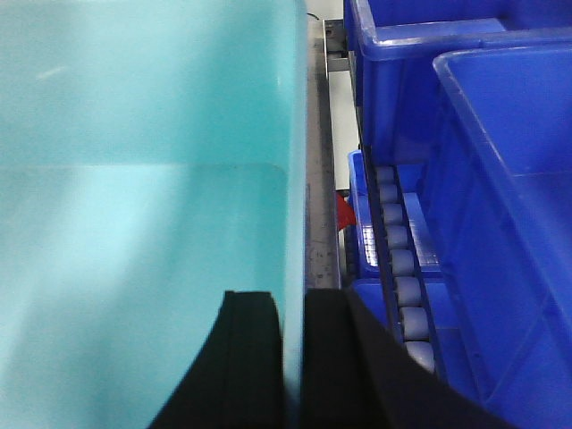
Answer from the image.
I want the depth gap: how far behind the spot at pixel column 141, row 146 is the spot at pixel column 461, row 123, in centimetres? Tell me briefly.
Roughly 13.1 centimeters.

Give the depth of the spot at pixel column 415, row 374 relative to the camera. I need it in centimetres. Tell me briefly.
Estimated at 7.9 centimeters.

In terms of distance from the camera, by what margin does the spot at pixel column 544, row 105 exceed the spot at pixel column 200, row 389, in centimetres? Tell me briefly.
37.5 centimeters more distance.

